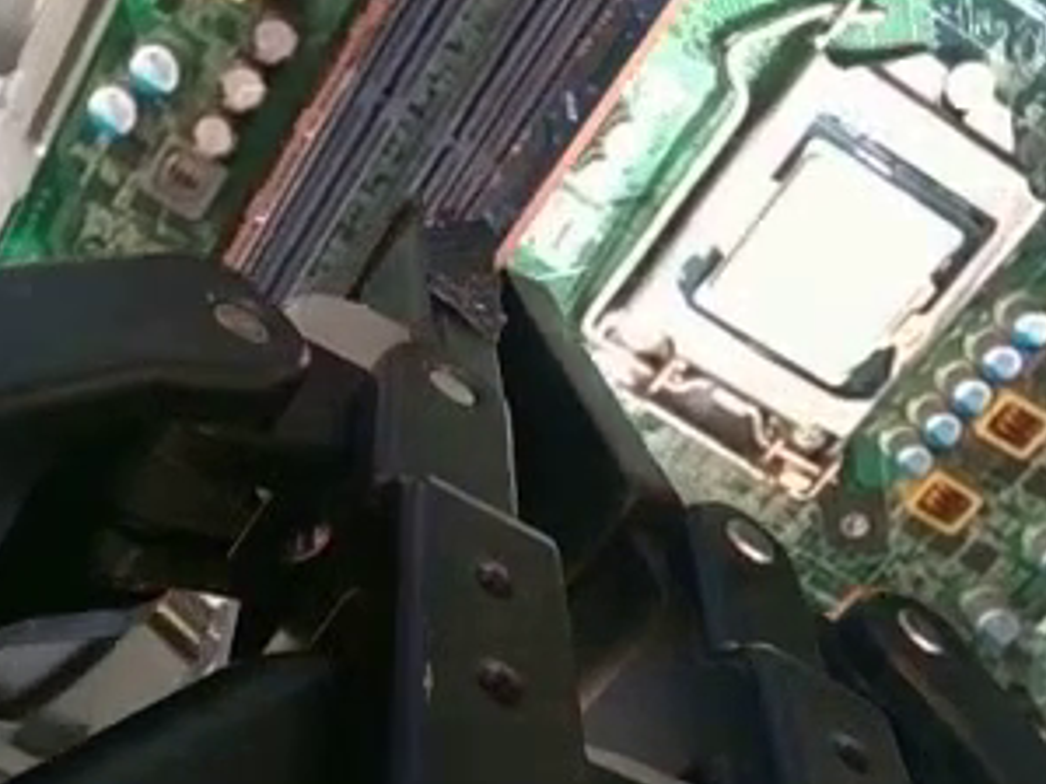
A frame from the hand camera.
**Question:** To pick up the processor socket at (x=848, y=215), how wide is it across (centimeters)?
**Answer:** 6.8cm

